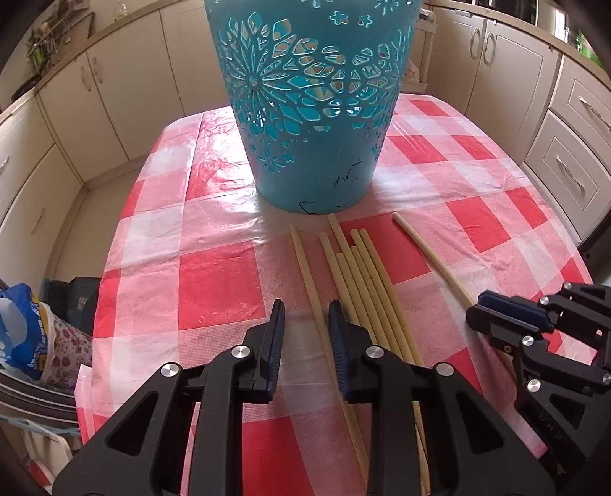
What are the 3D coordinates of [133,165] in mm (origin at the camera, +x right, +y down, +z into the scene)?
(-881, -424, 922)

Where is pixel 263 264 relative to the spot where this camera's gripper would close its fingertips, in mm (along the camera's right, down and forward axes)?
(-26, -24, 18)

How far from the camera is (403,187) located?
0.624 ft

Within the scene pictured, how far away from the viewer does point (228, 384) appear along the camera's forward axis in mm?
60

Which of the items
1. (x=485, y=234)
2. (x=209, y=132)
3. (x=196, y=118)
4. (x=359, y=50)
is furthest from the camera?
(x=196, y=118)

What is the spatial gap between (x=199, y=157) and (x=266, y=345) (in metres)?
0.216

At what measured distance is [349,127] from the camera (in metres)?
0.112

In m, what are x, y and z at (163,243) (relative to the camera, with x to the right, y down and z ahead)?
(-0.108, -0.003, 0.158)

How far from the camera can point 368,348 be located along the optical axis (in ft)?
0.261

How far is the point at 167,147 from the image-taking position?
0.786ft

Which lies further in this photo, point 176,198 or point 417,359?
point 176,198

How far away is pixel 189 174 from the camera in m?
0.204

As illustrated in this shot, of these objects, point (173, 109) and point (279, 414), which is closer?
point (279, 414)

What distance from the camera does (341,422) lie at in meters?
0.094

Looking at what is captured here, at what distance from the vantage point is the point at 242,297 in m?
0.135

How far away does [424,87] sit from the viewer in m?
0.691

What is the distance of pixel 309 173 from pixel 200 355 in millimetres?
126

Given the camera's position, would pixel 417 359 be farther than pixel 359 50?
Yes

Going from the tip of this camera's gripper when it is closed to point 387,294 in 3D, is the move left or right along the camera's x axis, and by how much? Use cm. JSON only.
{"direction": "right", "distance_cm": 5.0}

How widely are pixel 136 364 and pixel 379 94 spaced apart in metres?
0.209

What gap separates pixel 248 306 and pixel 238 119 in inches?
4.49

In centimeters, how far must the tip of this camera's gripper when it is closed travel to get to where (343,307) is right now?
2.3

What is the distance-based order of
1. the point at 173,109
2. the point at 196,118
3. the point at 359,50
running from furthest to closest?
the point at 173,109 → the point at 196,118 → the point at 359,50

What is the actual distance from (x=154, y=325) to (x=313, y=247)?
11.8 centimetres

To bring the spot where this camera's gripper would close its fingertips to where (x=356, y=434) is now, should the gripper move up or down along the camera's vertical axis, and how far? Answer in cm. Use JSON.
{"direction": "down", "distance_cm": 6.0}

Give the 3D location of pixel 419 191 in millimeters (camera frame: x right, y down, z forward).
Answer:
(103, -50, 187)

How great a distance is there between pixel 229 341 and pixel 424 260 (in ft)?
0.447
